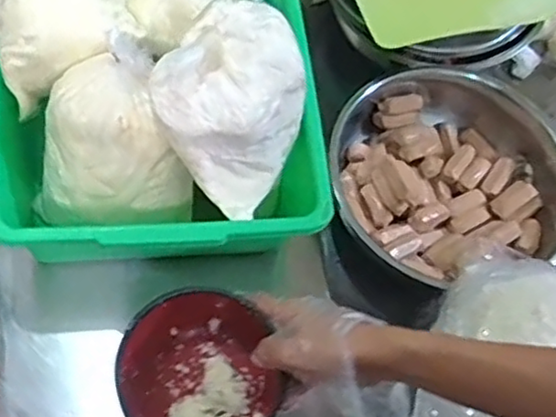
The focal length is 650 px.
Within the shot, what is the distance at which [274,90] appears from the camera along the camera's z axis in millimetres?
543

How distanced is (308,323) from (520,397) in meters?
0.15

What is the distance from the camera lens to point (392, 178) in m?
0.72

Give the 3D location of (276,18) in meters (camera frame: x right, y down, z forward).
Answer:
(-0.004, -0.156, 0.566)

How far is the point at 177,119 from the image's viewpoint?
531 millimetres

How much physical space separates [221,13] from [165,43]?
110 millimetres

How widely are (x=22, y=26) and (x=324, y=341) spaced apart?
0.38 metres

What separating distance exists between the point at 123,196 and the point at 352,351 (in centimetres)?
25.1

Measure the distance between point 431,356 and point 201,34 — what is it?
0.978 feet

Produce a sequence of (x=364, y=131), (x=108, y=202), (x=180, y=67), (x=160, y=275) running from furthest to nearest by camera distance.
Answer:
1. (x=364, y=131)
2. (x=160, y=275)
3. (x=108, y=202)
4. (x=180, y=67)

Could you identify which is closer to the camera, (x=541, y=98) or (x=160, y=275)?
(x=160, y=275)

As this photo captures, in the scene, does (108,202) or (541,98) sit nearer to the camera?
(108,202)

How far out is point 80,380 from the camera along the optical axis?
60.1 centimetres

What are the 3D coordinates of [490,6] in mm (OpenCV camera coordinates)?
(210, -202, 728)

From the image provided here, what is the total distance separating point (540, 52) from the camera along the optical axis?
0.89 meters

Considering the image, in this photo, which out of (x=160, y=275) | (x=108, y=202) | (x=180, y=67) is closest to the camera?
(x=180, y=67)

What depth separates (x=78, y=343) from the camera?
614 millimetres

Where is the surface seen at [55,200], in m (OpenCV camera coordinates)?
(-0.214, -0.008, 0.607)

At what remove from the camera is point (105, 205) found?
0.59 metres

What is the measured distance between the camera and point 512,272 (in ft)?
1.97

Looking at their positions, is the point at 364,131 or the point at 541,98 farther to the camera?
the point at 541,98

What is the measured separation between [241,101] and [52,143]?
0.616 ft

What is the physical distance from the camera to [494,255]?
0.62 m
